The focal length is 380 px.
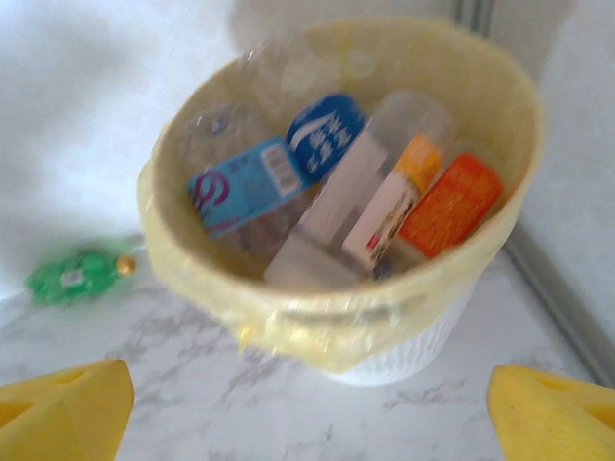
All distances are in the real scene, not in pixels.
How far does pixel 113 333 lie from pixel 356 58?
495 millimetres

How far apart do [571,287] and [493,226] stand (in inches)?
14.13

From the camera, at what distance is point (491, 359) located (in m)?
0.432

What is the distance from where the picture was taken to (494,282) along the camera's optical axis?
0.480 m

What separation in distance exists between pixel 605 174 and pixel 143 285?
60.1 cm

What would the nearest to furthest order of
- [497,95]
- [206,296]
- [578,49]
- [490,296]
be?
[206,296] < [497,95] < [578,49] < [490,296]

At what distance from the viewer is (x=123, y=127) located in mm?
454

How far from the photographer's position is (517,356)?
1.403 ft

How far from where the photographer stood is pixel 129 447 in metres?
0.462

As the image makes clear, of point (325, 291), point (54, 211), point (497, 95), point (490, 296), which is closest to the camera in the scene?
point (325, 291)

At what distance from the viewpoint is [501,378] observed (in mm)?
87

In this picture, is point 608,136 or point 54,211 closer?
point 608,136

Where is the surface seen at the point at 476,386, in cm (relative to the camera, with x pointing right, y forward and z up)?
(18.7, 42.0, -17.3)

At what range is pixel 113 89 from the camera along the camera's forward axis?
1.361 ft

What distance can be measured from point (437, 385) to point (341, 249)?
0.285 m

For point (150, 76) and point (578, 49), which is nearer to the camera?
point (578, 49)

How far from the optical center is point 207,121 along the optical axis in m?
0.311

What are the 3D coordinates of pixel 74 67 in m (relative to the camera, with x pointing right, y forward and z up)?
(-0.237, 0.388, 0.165)

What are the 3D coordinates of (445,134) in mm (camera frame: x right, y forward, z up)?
(90, 248, 62)

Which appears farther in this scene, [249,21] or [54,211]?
[54,211]

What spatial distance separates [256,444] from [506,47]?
534mm

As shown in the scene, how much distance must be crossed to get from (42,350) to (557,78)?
29.41 inches

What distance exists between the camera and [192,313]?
1.797ft
